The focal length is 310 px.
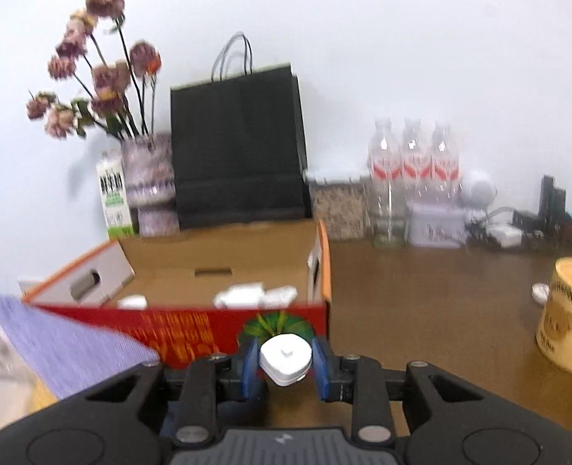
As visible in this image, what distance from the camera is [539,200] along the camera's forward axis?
555mm

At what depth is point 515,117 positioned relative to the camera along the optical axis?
0.52m

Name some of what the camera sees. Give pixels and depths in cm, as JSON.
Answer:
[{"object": "small white plug-like block", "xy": [285, 358], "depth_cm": 11.7}, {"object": "seed jar", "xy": [338, 206], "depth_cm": 55.3}]

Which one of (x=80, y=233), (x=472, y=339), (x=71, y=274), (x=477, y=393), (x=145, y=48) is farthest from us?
(x=80, y=233)

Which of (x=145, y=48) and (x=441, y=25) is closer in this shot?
(x=145, y=48)

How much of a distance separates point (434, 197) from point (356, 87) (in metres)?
0.27

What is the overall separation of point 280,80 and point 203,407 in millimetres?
534

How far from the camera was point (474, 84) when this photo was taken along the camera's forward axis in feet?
1.72

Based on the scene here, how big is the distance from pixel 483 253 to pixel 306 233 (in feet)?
1.03

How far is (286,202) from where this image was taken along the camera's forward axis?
0.56 metres

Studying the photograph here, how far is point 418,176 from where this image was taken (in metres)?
0.56

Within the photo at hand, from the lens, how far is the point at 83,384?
0.499ft

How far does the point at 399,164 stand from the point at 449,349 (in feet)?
1.33

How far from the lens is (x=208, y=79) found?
63.2 centimetres

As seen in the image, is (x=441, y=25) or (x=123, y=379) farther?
(x=441, y=25)

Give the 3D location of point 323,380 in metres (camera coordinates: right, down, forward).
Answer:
(0.012, 0.047, 0.092)

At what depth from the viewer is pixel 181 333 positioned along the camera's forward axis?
0.741 feet

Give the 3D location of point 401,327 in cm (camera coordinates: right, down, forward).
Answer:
(11.7, 9.3, 28.6)
